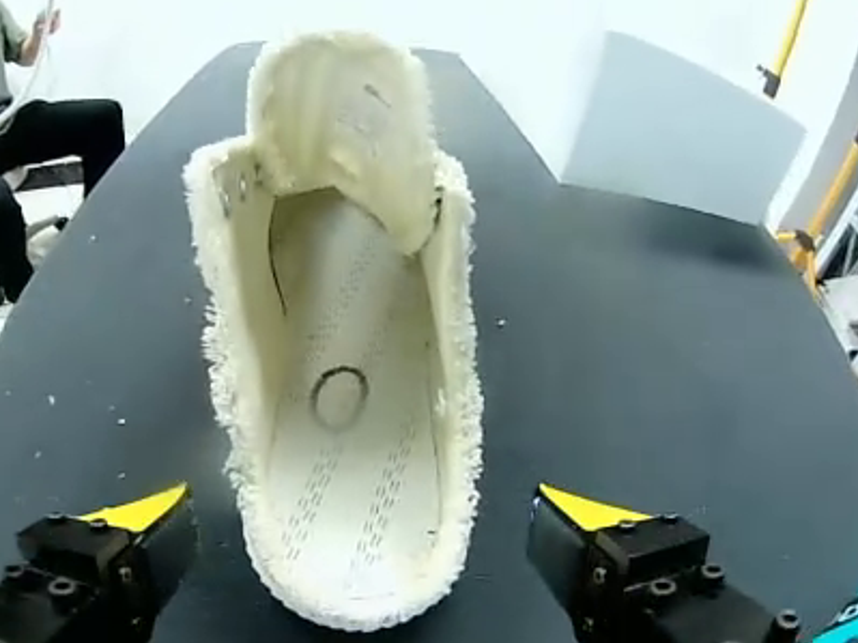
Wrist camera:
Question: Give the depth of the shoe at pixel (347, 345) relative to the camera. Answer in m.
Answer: around 0.199 meters

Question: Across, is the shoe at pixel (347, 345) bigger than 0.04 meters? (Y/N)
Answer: Y

